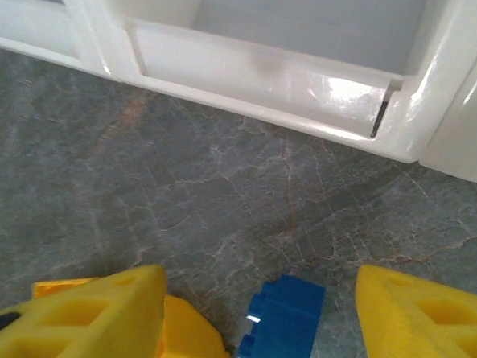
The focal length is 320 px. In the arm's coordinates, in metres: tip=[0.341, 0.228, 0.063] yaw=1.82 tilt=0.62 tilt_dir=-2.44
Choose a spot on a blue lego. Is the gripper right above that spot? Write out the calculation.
Blue lego: at (283, 319)
Going straight down, the gripper lands at: (292, 252)
Offset right in the image ≈ 0.003 m
Offset up in the image ≈ -0.017 m
Image right, in the arm's axes = (cos(yaw), sin(yaw)) = (cos(1.82), sin(1.82)) = (-0.247, 0.969)
Image up, in the arm's axes = (-sin(yaw), cos(yaw)) = (-0.969, -0.247)
Move = offset right × image right + offset up × image up = 0.003 × (-0.247, 0.969) + (-0.017) × (-0.969, -0.247) = (0.016, 0.007) m
Target = tip + move = (0.341, 0.228) + (0.016, 0.007) = (0.357, 0.235) m
Distance to move = √(0.016² + 0.007²) = 0.017 m
Lined up (within 0.02 m)? 0.017 < 0.02, so yes
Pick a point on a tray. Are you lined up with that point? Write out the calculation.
Tray: at (265, 76)
Going straight down, the gripper lands at: (292, 252)
Offset right in the image ≈ 0.001 m
Offset up in the image ≈ 0.064 m
Image right, in the arm's axes = (cos(yaw), sin(yaw)) = (cos(1.82), sin(1.82)) = (-0.247, 0.969)
Image up, in the arm's axes = (-sin(yaw), cos(yaw)) = (-0.969, -0.247)
Move = offset right × image right + offset up × image up = 0.001 × (-0.247, 0.969) + 0.064 × (-0.969, -0.247) = (-0.062, -0.015) m
Target = tip + move = (0.341, 0.228) + (-0.062, -0.015) = (0.279, 0.213) m
Distance to move = √((-0.062)² + (-0.015)²) = 0.064 m
Lined up (within 0.02 m)? 0.064 ≥ 0.02, so no
